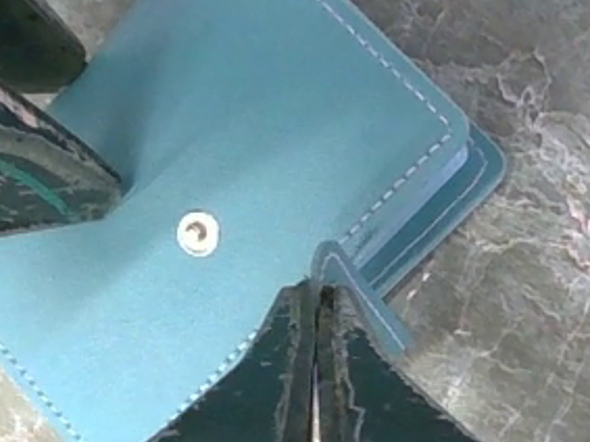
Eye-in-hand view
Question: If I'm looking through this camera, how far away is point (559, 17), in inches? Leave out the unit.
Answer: 7.1

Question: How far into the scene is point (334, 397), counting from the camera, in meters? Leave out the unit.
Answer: 0.096

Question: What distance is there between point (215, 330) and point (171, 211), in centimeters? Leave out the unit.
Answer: 2.5

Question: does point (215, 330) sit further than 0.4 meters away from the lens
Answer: No.

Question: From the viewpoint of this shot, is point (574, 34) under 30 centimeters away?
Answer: Yes.

